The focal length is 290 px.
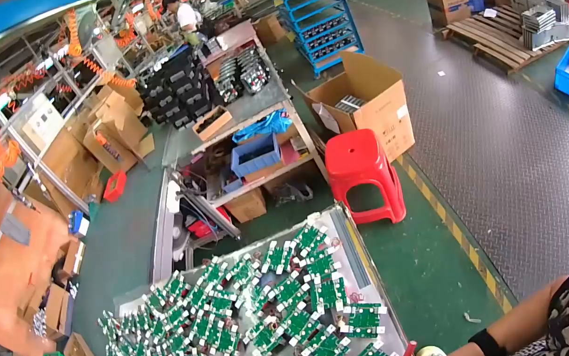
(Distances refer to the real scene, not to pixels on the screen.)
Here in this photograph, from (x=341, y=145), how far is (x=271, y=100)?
0.518 meters

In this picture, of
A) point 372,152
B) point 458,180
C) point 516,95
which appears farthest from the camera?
point 516,95

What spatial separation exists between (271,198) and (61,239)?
61.69 inches

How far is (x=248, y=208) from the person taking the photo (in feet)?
6.482

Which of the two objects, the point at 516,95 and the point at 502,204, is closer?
the point at 502,204

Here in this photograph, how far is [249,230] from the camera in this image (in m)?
2.100

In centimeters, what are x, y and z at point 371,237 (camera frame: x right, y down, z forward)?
(50.7, 35.6, 162.5)

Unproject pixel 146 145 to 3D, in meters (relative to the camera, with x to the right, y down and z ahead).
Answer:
(-0.994, -0.222, 1.902)

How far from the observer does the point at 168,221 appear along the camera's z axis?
53.01 inches

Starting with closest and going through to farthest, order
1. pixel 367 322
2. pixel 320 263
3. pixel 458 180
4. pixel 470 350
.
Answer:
pixel 470 350, pixel 367 322, pixel 320 263, pixel 458 180

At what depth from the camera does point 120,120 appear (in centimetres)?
172.2

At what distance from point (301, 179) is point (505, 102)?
1728 mm

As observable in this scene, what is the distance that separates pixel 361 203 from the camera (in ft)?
5.728

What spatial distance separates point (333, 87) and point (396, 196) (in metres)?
1.104

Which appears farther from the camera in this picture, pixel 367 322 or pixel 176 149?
pixel 176 149

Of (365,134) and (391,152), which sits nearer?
(365,134)

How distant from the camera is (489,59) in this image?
2.088 m

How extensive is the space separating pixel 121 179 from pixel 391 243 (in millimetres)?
1700

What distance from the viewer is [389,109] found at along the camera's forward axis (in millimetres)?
1610

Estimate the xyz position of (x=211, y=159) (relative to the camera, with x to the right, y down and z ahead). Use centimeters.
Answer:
(-54.8, -13.2, 210.7)

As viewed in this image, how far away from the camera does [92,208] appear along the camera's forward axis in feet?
5.437

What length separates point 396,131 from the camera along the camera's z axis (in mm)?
1719

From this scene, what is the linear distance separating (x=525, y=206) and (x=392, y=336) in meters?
1.340
